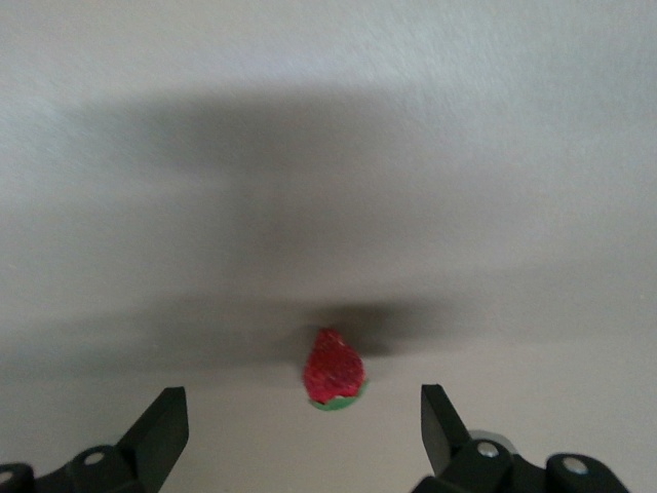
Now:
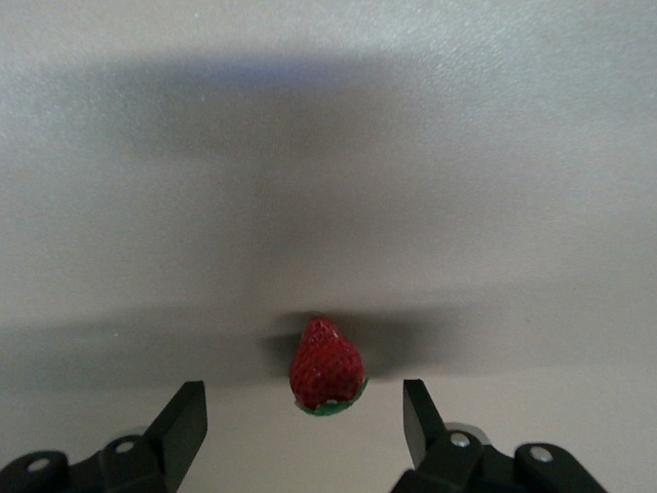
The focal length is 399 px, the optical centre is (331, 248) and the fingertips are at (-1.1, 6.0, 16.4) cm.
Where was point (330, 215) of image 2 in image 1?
[331, 220]
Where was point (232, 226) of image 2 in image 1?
[237, 234]
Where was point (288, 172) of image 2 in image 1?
[291, 185]
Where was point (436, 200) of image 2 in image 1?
[432, 202]
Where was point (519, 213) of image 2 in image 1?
[512, 210]
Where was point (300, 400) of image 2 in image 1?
[311, 396]
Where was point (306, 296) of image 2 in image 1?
[312, 290]
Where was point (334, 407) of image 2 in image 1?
[341, 402]
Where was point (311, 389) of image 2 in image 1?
[320, 388]
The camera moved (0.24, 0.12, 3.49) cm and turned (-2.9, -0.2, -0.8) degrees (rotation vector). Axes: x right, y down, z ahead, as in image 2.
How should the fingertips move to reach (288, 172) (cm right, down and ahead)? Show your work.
Match in image 1: (291, 185)
Lens distortion: small
Without the rotation = (291, 185) rotated by (2.9, 0.2, 0.8) degrees = (293, 164)
Parallax in y = 164 - 172 = -8 px, too small to triangulate
Estimated depth ~ 14.5 cm
Right of the camera = (x - centre x) * depth / focal length = (288 - 331) * 14.5 / 399 = -1.6 cm
Down from the camera = (y - centre y) * depth / focal length = (172 - 248) * 14.5 / 399 = -2.8 cm
From the fingertips = (right, down, depth) - fingertips = (-1.6, -2.8, 14.5) - (-1.1, 6.0, 16.4) = (-0.5, -8.8, -1.9) cm
Between the fingers? no
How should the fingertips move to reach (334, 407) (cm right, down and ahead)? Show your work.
Match in image 1: (341, 402)
Lens distortion: small
Without the rotation = (341, 402) rotated by (2.9, 0.2, 0.8) degrees = (340, 379)
Parallax in y = 379 - 407 = -28 px
Pixels from centre = 379 - 248 = 131 px
Depth = (focal length * move down - pixels from centre * move ahead) / parallax = (399 * 0.12 - 131 * 3.49) / (-28) = (47.88 - 457.19) / (-28) = -409.31 / (-28) = 14.6 cm
Right of the camera = (x - centre x) * depth / focal length = (334 - 331) * 14.6 / 399 = 0.1 cm
Down from the camera = (y - centre y) * depth / focal length = (407 - 248) * 14.6 / 399 = 5.8 cm
From the fingertips = (right, down, depth) - fingertips = (0.1, 5.8, 14.6) - (-1.1, 6.0, 16.4) = (1.2, -0.2, -1.8) cm
Between the fingers? yes
